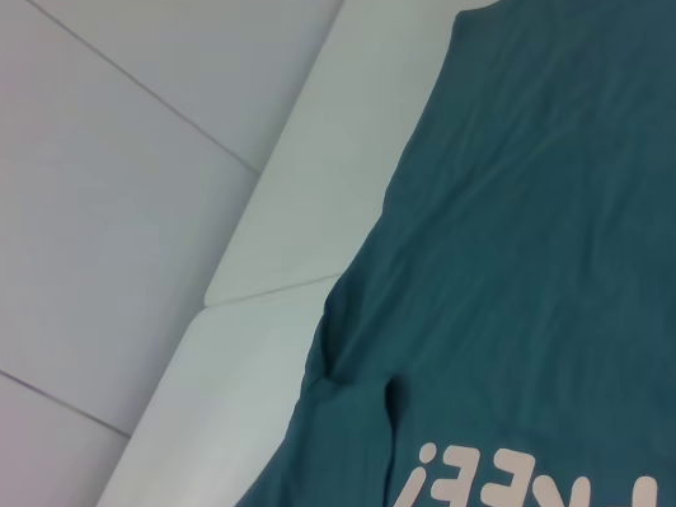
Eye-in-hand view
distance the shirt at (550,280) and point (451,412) It's about 10.3 cm.
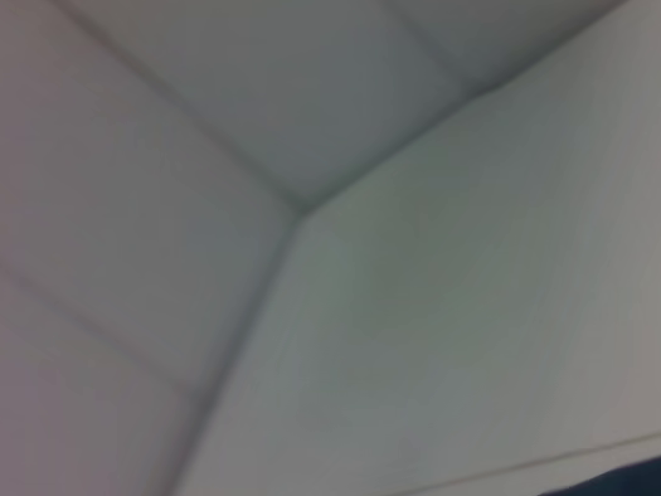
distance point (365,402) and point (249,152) It's about 63.3 cm.
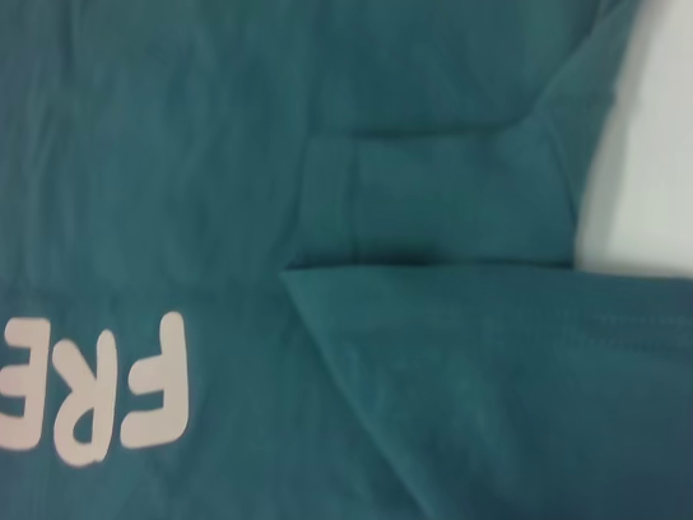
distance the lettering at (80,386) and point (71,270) It's about 5.1 cm.
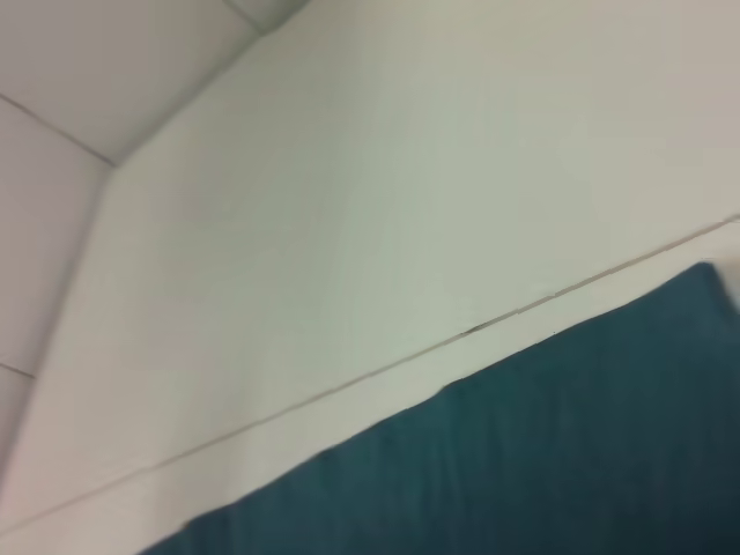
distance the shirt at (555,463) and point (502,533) It's about 4.3 cm.
